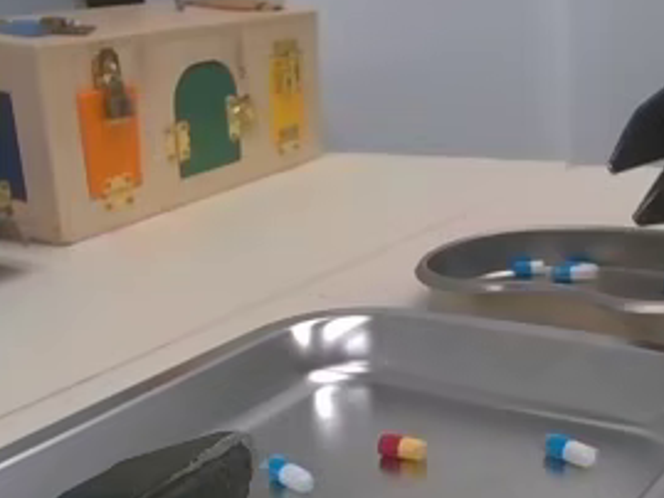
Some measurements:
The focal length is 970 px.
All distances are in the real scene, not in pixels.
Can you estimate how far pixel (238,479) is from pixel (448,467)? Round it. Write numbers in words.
Nine inches
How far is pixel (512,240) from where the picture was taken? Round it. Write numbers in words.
Twenty inches
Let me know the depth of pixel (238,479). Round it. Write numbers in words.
Four inches
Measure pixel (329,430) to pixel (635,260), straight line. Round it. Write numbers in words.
Eight inches
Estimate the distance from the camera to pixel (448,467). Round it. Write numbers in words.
Thirteen inches
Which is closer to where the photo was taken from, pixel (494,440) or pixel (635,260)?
Pixel (494,440)
